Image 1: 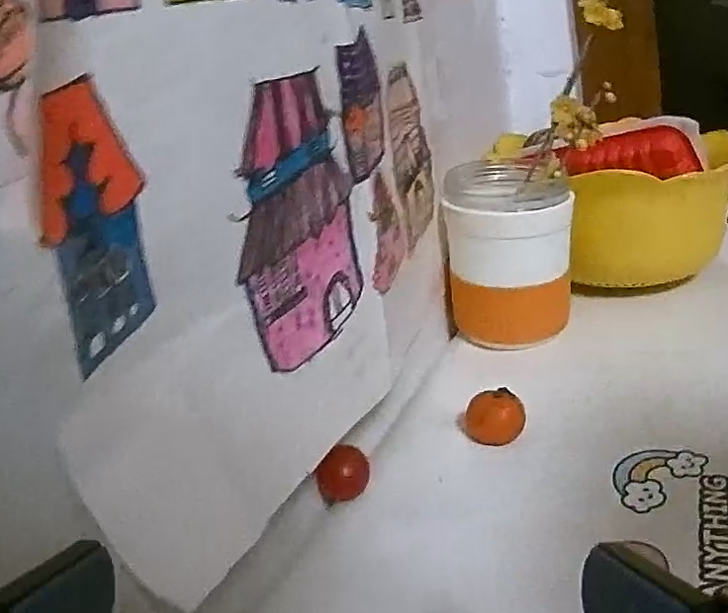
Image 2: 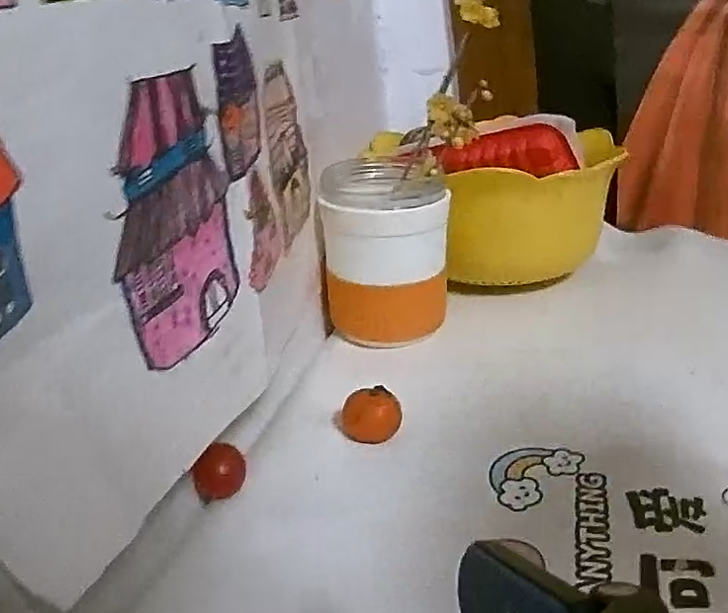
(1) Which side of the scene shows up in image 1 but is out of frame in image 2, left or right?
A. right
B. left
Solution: B
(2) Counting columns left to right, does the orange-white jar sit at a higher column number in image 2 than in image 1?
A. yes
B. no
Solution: B
